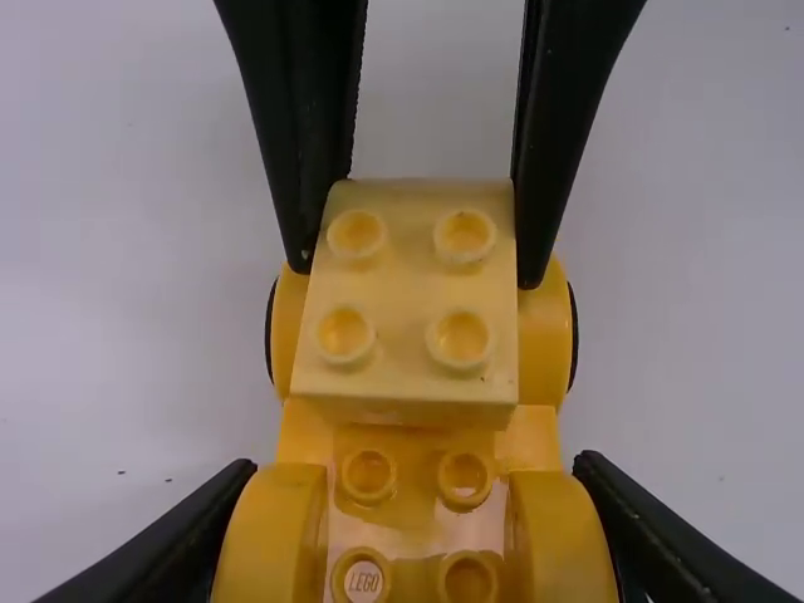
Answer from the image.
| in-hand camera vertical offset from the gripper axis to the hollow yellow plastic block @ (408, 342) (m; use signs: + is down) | -0.034 |
